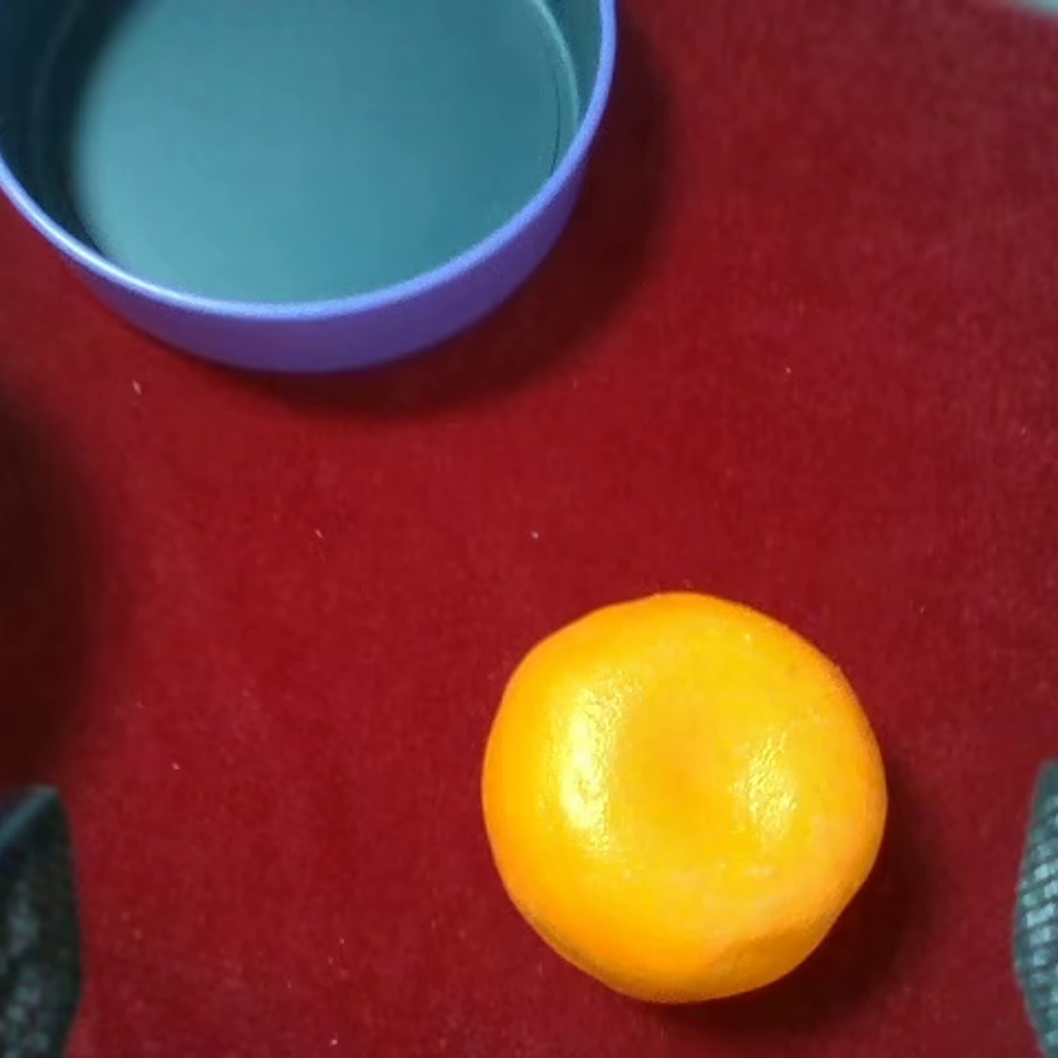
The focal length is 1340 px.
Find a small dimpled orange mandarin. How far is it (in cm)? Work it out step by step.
Location: (686, 772)
Edge pixels: (514, 676), (841, 911)
Size in pixels = sqrt((841 - 514)^2 + (911 - 676)^2) = 403 px
Physical size ≈ 7.0 cm
Depth = focal length * physical size / size in pixels = 1340 * 7.0 / 403 = 23.3 cm
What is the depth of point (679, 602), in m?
0.250
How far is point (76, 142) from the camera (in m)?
0.323
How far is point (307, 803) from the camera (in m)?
0.281
